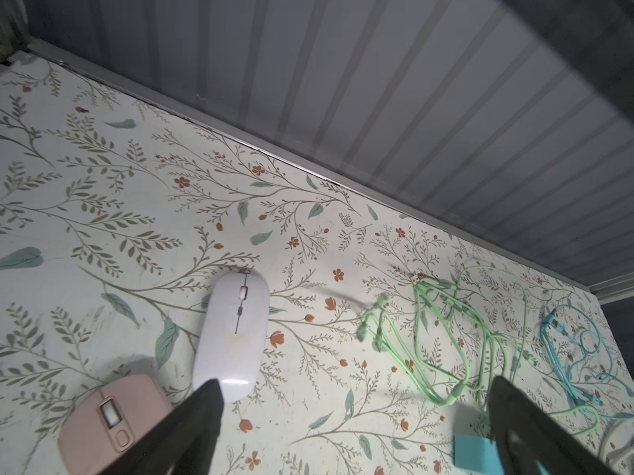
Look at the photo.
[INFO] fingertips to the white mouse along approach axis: 0.119 m.
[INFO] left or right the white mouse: Left.
